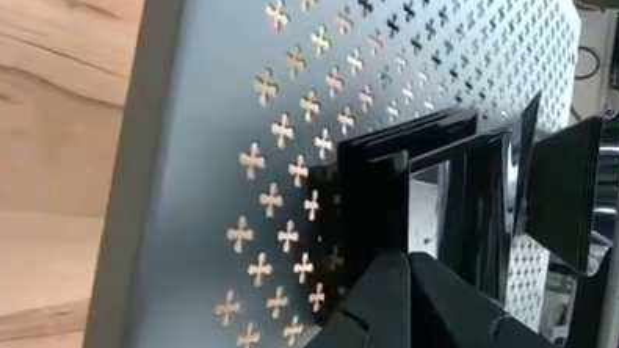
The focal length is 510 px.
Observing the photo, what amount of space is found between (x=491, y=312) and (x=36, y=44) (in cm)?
22.0

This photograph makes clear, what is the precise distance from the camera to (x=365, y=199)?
0.122 m

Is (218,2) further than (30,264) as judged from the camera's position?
No

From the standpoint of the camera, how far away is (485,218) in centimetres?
15.0

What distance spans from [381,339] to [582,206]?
22.3 cm

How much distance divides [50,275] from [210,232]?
168 mm

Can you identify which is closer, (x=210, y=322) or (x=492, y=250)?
(x=210, y=322)

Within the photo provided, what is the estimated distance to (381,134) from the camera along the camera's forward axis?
0.128 meters

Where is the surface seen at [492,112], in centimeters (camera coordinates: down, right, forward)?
(-2.8, 8.4, 22.4)

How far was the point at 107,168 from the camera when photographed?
0.254 m

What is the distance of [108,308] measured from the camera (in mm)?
94

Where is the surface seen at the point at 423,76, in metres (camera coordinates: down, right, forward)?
(-0.033, 0.039, 0.171)

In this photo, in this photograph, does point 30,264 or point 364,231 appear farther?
point 30,264

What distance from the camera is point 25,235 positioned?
229 millimetres

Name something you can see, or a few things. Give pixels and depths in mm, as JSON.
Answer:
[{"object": "square plate", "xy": [444, 195], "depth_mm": 141}]

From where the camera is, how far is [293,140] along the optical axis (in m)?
0.121

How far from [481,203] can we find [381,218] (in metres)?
0.045

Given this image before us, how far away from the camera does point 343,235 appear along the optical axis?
0.128 m
